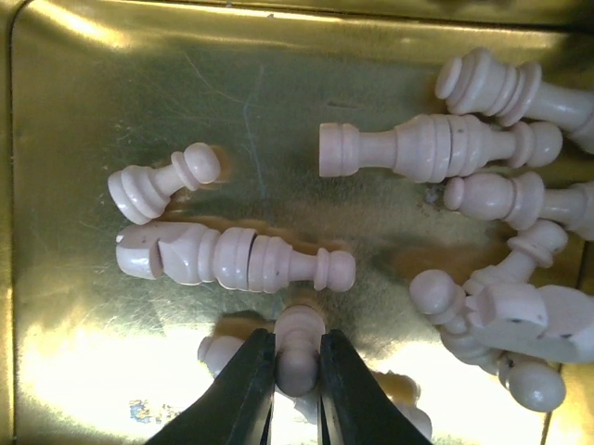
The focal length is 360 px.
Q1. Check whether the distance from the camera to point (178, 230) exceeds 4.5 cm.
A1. yep

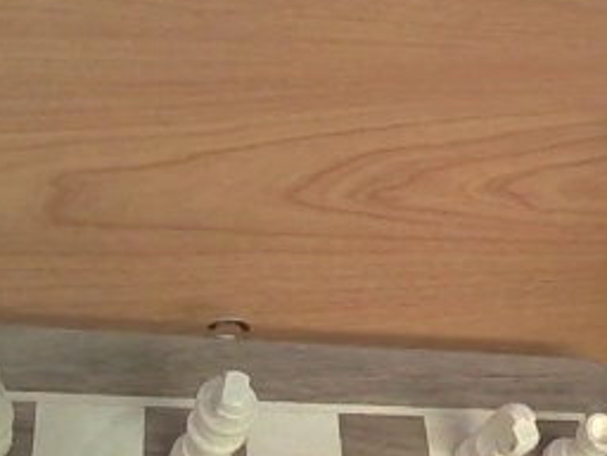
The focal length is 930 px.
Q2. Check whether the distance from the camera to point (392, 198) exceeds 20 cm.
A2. yep

